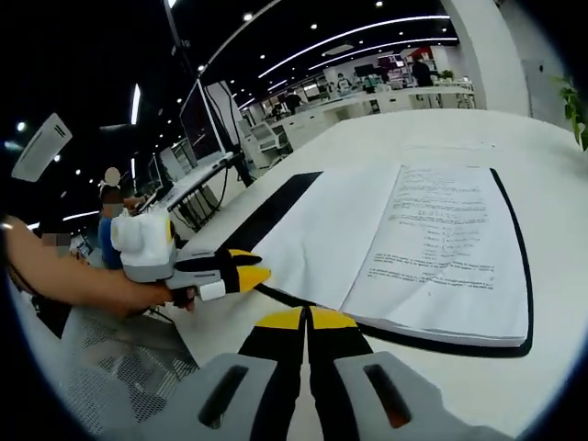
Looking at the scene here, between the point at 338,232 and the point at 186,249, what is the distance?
0.409m

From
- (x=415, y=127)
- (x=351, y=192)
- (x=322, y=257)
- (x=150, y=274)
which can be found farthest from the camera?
(x=415, y=127)

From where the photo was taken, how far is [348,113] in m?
2.853

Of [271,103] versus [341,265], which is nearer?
[341,265]

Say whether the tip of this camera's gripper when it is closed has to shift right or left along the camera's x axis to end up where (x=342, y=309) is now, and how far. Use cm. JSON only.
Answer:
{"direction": "right", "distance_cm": 3.3}

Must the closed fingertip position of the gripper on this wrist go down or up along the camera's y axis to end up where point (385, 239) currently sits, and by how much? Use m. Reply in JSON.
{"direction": "up", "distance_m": 0.046}

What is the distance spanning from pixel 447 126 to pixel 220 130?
0.715 metres

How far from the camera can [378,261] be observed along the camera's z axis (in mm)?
187

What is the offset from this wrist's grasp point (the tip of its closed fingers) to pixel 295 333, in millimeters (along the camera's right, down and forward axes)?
(-7, -13, -48)

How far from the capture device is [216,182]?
1886mm

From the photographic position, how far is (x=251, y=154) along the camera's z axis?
3472 mm

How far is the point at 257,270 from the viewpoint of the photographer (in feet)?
0.769

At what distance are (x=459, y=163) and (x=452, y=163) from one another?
16mm

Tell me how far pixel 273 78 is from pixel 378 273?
6319 mm

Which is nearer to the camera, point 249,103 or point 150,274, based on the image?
point 150,274

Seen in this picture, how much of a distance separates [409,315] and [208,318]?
0.247 m

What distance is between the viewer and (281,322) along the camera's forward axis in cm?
8.6

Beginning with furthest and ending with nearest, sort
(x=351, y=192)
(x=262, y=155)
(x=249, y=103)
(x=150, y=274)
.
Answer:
1. (x=249, y=103)
2. (x=262, y=155)
3. (x=351, y=192)
4. (x=150, y=274)

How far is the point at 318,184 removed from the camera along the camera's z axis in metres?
0.410

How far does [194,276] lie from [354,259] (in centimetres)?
18.0

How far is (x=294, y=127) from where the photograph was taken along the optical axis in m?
2.608

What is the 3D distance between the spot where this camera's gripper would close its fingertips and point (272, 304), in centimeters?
9.9

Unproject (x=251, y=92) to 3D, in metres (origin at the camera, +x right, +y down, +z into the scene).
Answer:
(-1.515, -3.968, 4.657)

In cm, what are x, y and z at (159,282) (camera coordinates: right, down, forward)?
(-15.9, 6.4, 16.7)

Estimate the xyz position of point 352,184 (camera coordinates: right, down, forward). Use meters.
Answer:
(0.092, -0.076, 0.343)

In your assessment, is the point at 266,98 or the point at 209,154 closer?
the point at 209,154

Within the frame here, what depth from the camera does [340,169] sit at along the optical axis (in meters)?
0.428
